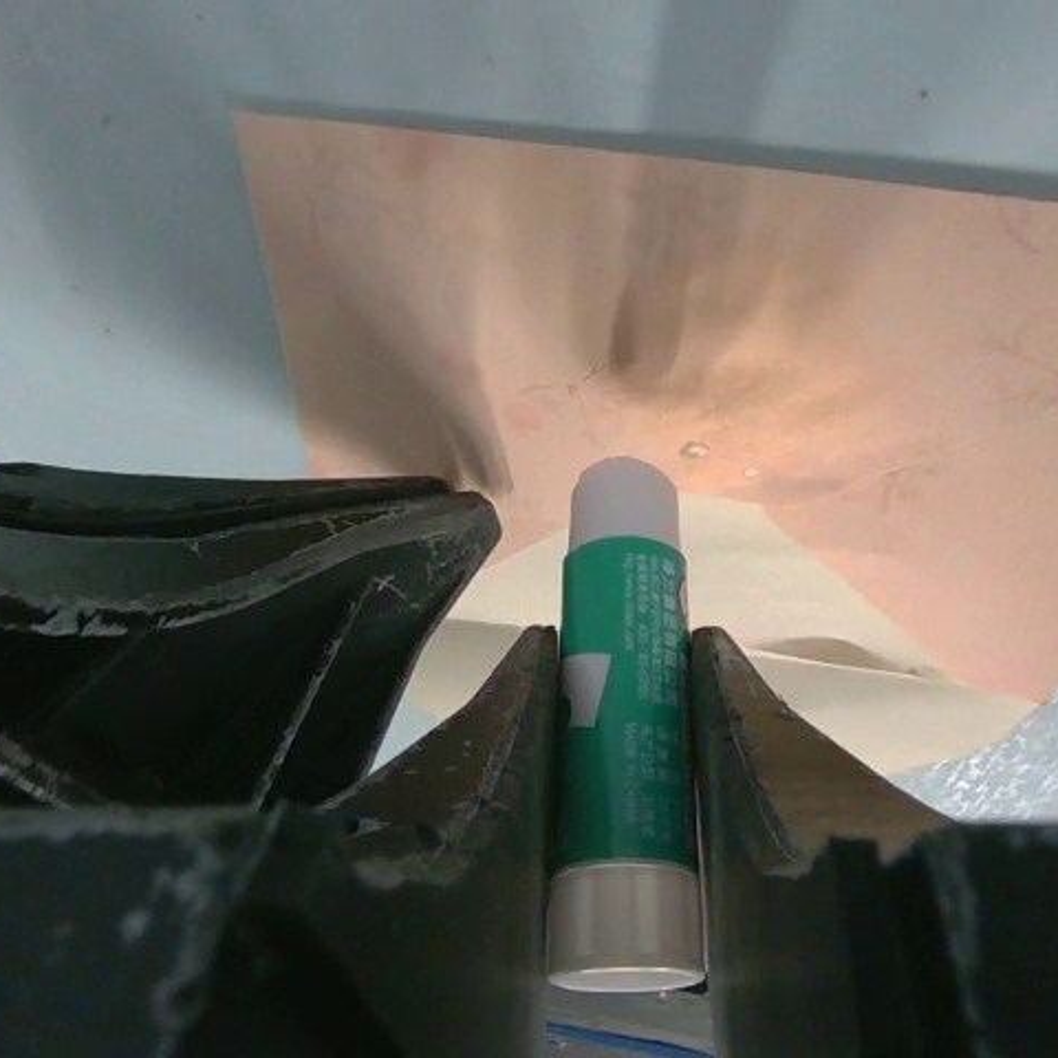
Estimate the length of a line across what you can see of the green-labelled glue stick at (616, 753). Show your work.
True size ~ 7.6 cm
Opposite edges: (603, 462), (627, 990)
Size in the image = sqrt((627 - 603)**2 + (990 - 462)**2) = 529 px
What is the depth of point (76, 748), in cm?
10.9
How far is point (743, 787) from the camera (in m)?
0.086
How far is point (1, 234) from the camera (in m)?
0.161
